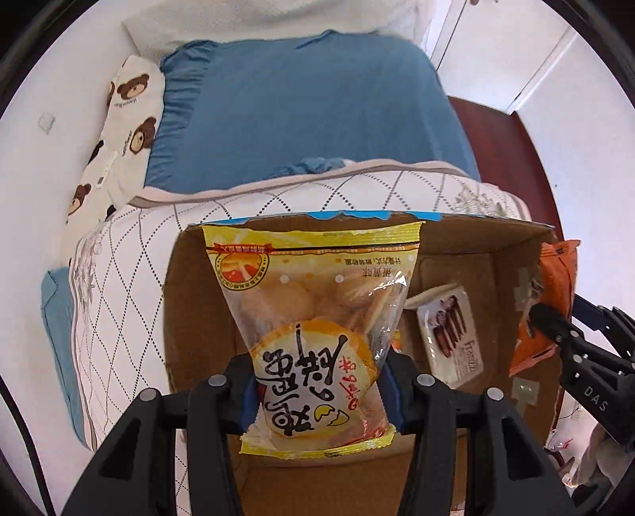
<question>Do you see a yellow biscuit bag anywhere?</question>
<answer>Yes</answer>
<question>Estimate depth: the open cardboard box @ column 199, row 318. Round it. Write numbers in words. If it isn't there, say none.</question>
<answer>Seventeen centimetres</answer>
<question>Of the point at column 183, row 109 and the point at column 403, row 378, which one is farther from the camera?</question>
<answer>The point at column 183, row 109</answer>
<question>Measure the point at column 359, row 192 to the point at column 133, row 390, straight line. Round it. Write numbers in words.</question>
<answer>Thirty-nine centimetres</answer>
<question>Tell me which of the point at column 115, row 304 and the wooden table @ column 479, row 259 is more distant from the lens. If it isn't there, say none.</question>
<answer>none</answer>
